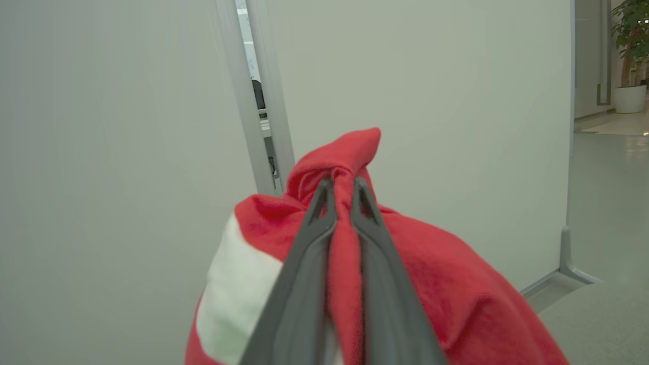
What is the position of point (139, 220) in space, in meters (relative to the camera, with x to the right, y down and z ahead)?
(-0.319, 0.066, 0.473)

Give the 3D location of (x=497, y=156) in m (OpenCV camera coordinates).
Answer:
(0.493, -0.074, 0.753)

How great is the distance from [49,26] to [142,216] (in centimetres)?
32.0

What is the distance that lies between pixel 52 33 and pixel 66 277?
0.388 m

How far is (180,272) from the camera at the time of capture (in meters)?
0.513

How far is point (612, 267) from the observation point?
3.785ft

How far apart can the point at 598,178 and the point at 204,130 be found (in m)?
2.874

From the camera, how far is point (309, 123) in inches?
21.55

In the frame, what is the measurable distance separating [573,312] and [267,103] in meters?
0.678

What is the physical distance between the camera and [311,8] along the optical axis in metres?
0.505

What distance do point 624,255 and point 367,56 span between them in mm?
1598

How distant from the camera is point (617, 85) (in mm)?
3426

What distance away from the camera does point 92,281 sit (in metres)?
0.463

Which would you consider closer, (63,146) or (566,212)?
(63,146)

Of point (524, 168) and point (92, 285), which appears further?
point (524, 168)

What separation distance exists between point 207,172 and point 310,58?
293 mm

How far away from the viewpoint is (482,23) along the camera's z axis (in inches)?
25.41

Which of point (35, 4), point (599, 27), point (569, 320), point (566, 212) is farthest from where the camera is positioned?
point (599, 27)

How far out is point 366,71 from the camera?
0.568 meters

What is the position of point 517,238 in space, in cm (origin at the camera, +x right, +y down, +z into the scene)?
(61.7, 18.1, 85.2)

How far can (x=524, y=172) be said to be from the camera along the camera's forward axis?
80.8 centimetres

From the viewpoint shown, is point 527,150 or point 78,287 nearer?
point 78,287

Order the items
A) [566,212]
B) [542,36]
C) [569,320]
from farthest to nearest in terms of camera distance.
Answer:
[566,212]
[542,36]
[569,320]
